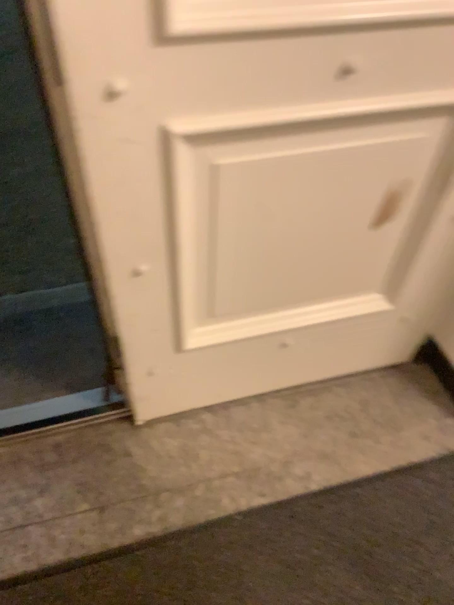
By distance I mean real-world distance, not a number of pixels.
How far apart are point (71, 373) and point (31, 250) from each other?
792mm

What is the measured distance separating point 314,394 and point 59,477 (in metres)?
0.75

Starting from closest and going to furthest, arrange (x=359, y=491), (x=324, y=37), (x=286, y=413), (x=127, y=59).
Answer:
(x=127, y=59)
(x=324, y=37)
(x=359, y=491)
(x=286, y=413)

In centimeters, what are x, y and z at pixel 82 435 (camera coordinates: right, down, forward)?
(-40, 38, 137)

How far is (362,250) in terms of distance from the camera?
1134 millimetres

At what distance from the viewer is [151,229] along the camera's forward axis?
2.96ft

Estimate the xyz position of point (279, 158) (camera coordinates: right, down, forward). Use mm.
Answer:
(94, -243, 875)

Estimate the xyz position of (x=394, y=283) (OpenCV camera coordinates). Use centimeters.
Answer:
(43, -3, 126)

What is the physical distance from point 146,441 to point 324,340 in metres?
0.56

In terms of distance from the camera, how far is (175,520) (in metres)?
1.23

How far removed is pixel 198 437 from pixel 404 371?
68cm

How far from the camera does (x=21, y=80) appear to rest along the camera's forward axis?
3.09 meters

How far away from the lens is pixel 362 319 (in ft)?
4.36

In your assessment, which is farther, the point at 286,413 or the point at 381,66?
the point at 286,413

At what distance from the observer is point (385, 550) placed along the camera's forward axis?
1201mm

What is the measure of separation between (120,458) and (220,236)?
2.33ft

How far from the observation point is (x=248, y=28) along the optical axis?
2.20ft

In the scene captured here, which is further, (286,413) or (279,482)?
(286,413)

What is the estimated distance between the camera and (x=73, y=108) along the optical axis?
70 cm

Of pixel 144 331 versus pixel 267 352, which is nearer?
pixel 144 331

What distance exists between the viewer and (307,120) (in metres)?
0.84

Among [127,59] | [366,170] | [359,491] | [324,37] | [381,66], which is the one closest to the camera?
[127,59]

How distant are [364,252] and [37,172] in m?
1.87
